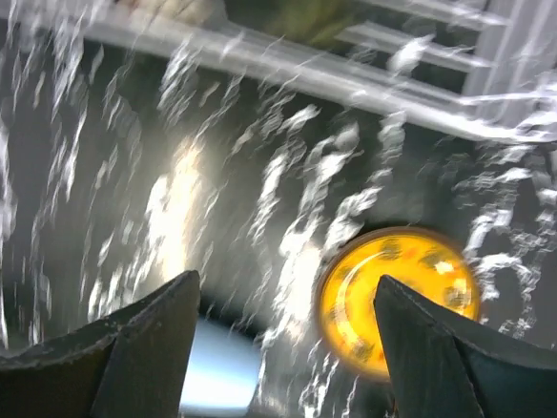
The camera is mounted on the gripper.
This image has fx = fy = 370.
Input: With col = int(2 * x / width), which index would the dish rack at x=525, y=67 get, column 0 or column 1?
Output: column 1
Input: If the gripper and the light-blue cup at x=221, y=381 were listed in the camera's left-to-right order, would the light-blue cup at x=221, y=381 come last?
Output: no
